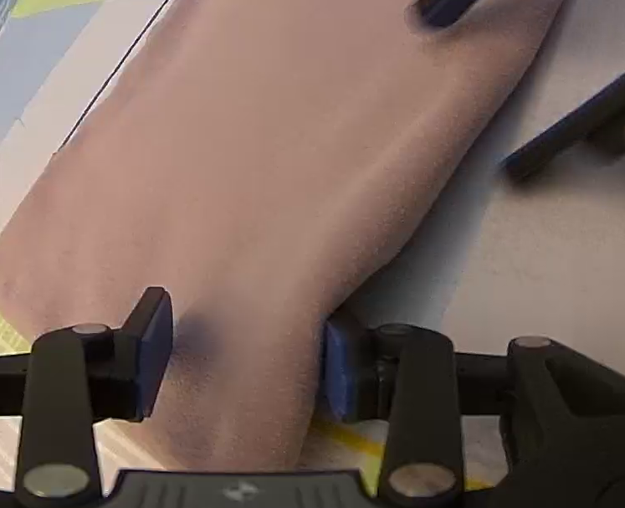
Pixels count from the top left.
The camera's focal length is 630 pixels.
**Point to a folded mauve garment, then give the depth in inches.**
(293, 118), 8.1 inches

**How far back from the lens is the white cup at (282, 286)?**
no white cup in view

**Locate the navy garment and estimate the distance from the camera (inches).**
not visible

